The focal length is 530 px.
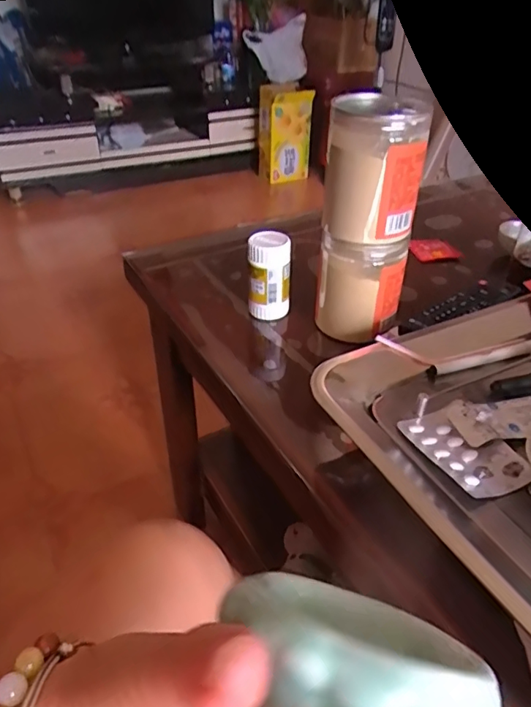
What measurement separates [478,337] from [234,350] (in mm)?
267

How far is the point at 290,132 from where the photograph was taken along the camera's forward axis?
2286 millimetres

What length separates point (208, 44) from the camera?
7.618ft

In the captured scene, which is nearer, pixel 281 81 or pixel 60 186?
pixel 60 186

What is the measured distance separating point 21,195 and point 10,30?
1.770 ft

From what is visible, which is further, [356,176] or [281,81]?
[281,81]

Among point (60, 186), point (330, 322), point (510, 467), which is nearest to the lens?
point (510, 467)

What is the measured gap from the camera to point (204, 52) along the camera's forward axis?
7.651 feet

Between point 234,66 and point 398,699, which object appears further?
point 234,66

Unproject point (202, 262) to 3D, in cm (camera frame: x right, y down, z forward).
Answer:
(-8.1, -11.6, 68.3)

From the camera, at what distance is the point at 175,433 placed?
35.55 inches

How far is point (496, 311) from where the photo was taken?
49.1cm

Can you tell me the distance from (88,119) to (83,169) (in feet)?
0.683

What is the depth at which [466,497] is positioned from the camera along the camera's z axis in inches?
13.36

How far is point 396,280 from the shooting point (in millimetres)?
523

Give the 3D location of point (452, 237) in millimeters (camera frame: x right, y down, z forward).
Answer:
(266, -166, 760)

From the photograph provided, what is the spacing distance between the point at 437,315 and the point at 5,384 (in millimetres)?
1210

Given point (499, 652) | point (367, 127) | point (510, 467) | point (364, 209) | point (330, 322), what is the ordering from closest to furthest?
point (499, 652) < point (510, 467) < point (367, 127) < point (364, 209) < point (330, 322)

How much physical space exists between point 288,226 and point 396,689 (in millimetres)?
685

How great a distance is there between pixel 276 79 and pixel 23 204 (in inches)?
46.79

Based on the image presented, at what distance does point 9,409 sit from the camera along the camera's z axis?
1.362m

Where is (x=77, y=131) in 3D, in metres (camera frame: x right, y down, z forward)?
(-0.712, -0.842, 2.028)

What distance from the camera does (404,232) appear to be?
0.491 metres
